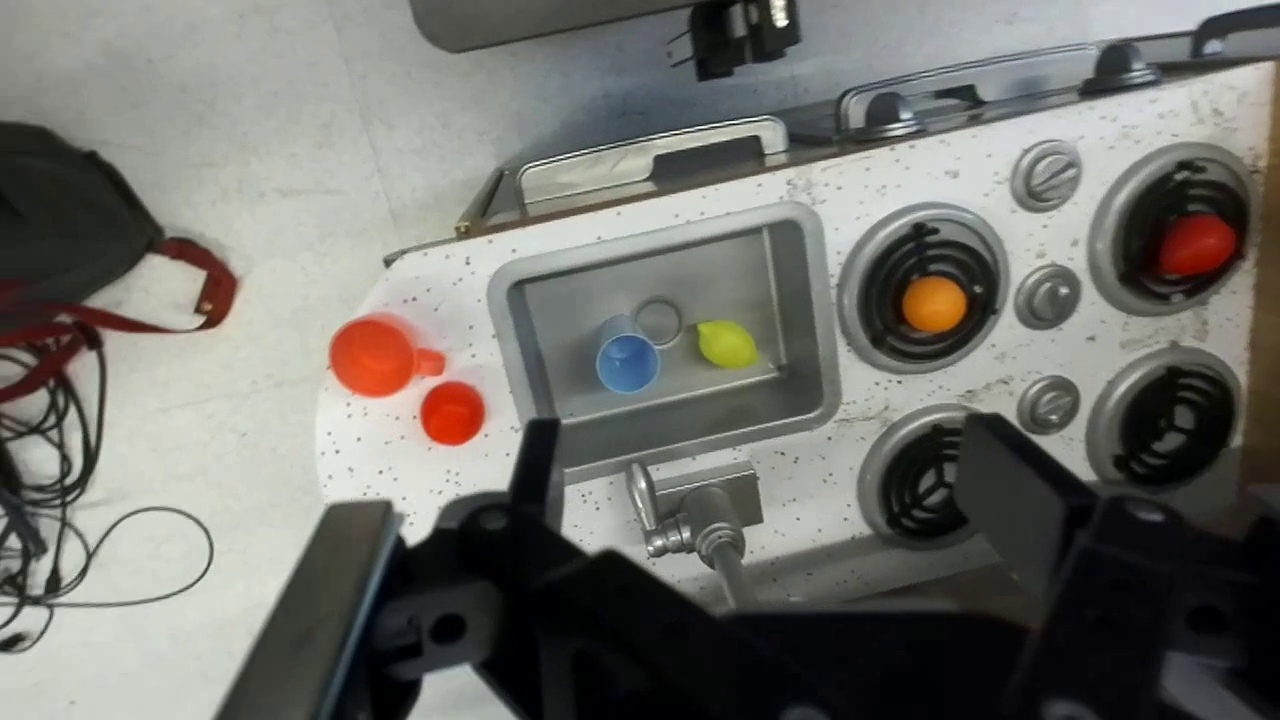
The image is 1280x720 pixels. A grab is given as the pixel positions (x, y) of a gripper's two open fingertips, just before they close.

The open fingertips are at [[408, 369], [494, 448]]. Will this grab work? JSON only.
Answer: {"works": false, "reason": "blocked"}

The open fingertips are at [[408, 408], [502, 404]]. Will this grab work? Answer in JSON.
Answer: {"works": true}

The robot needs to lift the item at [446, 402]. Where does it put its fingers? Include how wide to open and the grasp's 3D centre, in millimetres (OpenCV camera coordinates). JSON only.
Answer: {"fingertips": [[413, 414], [497, 400]], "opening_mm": 63, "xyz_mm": [-137, 35, 549]}

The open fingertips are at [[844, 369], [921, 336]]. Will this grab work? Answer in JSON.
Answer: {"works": false, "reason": "finger_hits_object"}

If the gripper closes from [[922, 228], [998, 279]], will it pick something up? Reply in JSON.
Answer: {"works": false, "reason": "misses"}

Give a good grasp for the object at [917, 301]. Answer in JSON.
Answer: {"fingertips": [[873, 331], [979, 280]]}

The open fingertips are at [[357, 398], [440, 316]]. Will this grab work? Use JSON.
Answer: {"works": true}

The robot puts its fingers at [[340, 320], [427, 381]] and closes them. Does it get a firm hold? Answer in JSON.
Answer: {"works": true}

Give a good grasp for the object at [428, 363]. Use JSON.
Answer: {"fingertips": [[336, 312], [432, 385]]}

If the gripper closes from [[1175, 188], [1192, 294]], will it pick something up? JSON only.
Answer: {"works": true}

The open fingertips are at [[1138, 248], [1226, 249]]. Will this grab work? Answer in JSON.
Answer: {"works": true}

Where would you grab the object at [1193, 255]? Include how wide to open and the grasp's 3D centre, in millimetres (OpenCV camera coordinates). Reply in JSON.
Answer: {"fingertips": [[1163, 290], [1204, 194]], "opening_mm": 71, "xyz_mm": [399, -86, 537]}

